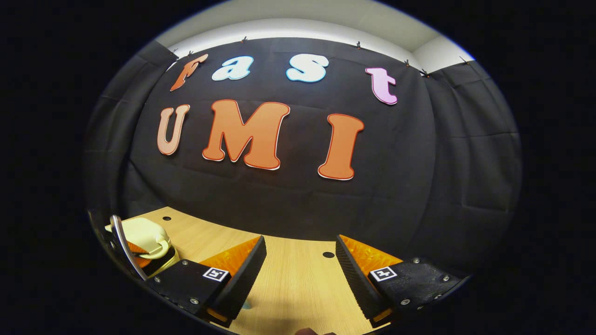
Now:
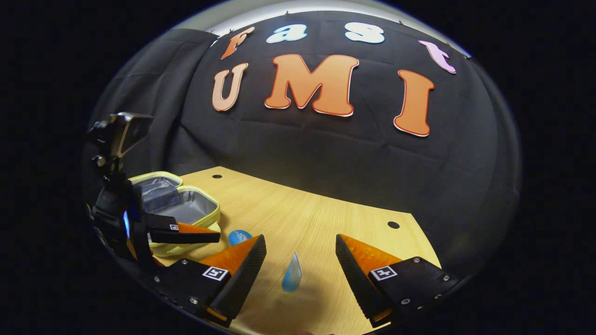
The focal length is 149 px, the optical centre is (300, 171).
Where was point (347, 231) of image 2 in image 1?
[284, 264]
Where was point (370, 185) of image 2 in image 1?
[302, 224]
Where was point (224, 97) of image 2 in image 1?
[168, 139]
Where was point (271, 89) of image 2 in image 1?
[208, 139]
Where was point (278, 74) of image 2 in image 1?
[214, 123]
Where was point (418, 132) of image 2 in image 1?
[342, 177]
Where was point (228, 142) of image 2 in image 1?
[173, 186]
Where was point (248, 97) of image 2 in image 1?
[188, 144]
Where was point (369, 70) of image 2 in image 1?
[299, 118]
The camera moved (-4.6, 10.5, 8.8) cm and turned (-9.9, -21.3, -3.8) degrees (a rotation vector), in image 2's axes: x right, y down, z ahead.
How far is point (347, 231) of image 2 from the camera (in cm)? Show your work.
Same point in image 1: (284, 264)
Lens distortion: too large to triangulate
Depth by eye ≈ 40.2 cm
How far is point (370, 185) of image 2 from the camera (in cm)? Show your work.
Same point in image 1: (302, 224)
Lens distortion: too large to triangulate
Depth by eye ≈ 54.0 cm
